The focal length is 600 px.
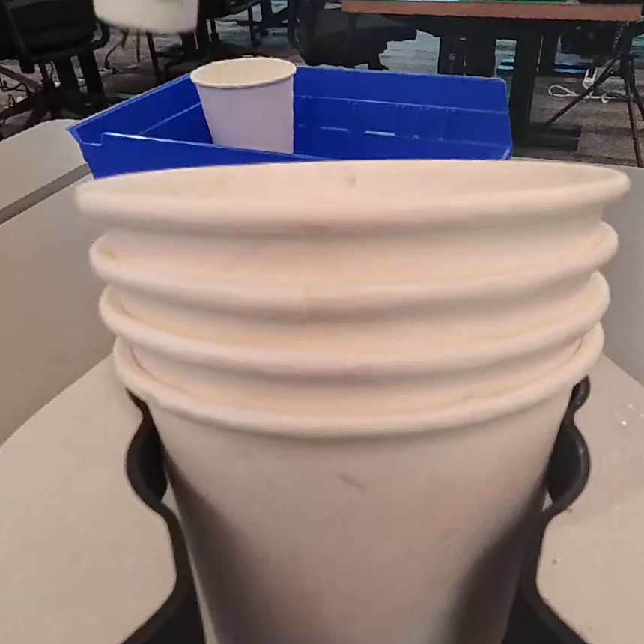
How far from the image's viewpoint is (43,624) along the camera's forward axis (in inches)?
2.61

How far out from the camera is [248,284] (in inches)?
2.88

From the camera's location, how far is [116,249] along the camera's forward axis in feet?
0.287

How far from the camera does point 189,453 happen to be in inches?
3.61

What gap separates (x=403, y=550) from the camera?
0.087 meters

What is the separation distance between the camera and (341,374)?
7.4 cm

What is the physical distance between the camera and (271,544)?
0.090 m

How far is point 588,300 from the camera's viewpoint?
0.278 ft

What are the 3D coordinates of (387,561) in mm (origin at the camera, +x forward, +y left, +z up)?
(87, -10, -37)

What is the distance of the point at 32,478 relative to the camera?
89 millimetres
